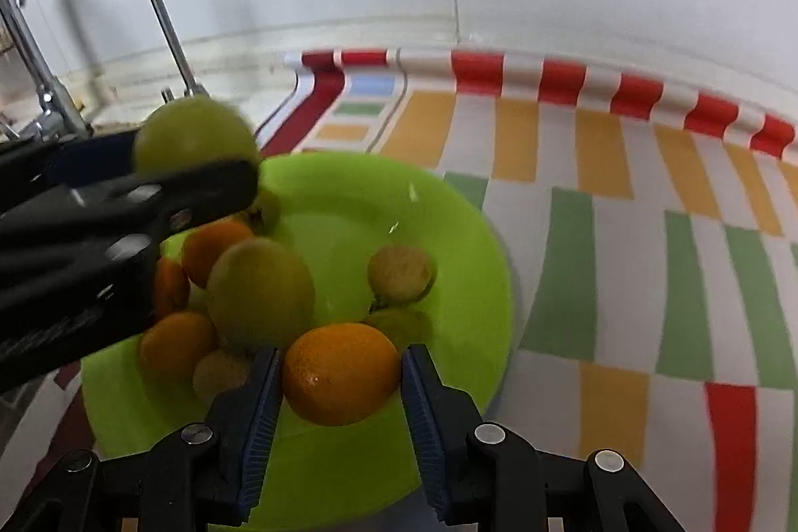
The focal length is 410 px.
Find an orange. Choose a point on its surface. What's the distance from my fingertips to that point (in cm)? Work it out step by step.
Where the fingertips would meet: pixel (345, 358), depth ≈ 12.9 cm
Orange: pixel (341, 371), depth ≈ 10.7 cm
Ahead = object depth - fingertip depth = 10.7 - 12.9 = -2.2 cm
Right of the fingertips ≈ -0.1 cm
Down from the fingertips ≈ -0.2 cm
Straight-line distance = √(ahead² + right² + down²) = √((-2.2)² + (-0.1)² + (-0.2)²) = 2.2 cm
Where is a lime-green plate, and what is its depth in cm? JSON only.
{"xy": [344, 205], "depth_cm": 24.0}
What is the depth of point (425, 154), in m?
0.274
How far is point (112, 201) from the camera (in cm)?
9.1
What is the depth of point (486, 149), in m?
0.267
